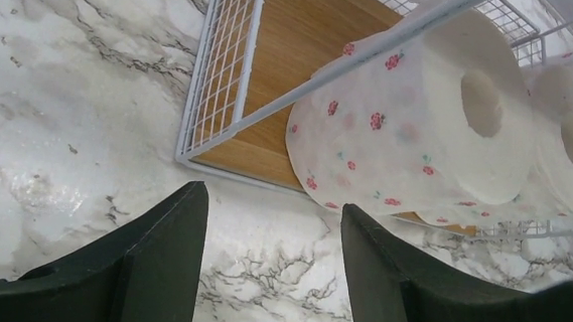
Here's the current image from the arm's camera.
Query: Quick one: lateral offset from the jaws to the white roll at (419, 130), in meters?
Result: Right by 0.071 meters.
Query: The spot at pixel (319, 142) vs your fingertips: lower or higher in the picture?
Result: Higher.
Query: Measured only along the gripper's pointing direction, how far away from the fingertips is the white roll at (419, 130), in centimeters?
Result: 5.4 centimeters.
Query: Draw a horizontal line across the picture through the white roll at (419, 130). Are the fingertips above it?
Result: No.
